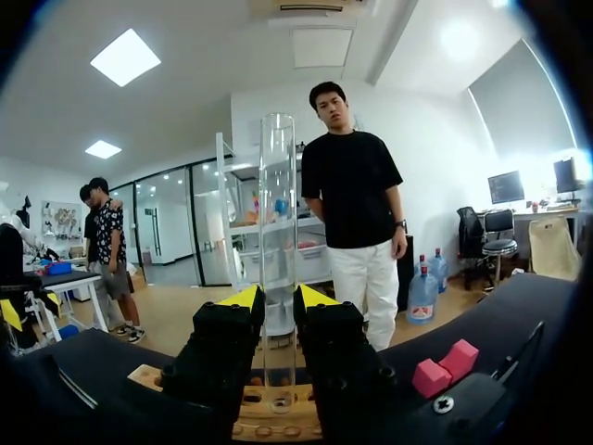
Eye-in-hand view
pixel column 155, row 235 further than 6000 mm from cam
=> No.
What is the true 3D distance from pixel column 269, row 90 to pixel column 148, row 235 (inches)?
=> 155.1 in.
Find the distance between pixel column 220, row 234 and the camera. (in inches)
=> 132.0 in.
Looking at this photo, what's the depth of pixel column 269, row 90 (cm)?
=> 189.6 cm.
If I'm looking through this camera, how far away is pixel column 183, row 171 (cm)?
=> 344.3 cm.
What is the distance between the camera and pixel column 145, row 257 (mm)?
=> 3658 mm.
